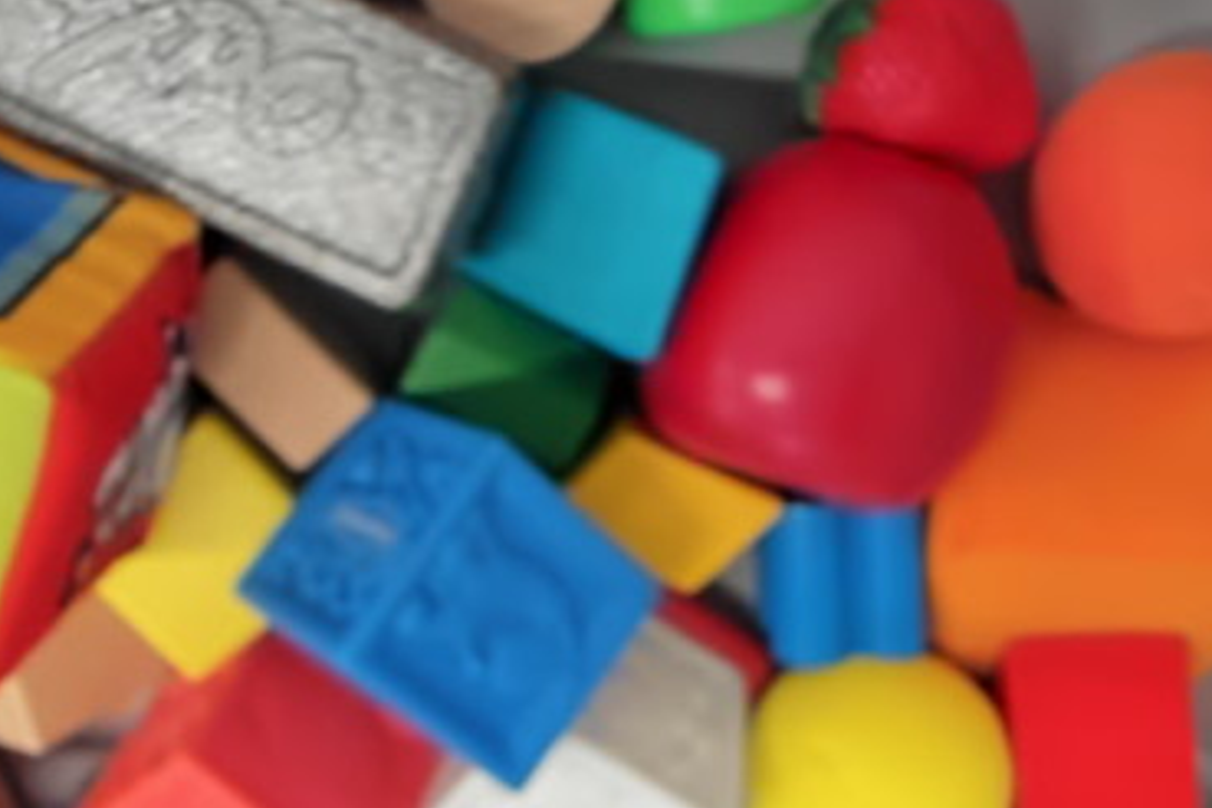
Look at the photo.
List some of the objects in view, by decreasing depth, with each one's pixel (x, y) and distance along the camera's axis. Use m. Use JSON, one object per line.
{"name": "blue block", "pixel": [835, 586], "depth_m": 0.376}
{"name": "blue block", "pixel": [599, 215], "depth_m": 0.338}
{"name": "red plastic apple", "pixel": [845, 330], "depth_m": 0.328}
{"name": "blue block", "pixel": [428, 563], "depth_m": 0.317}

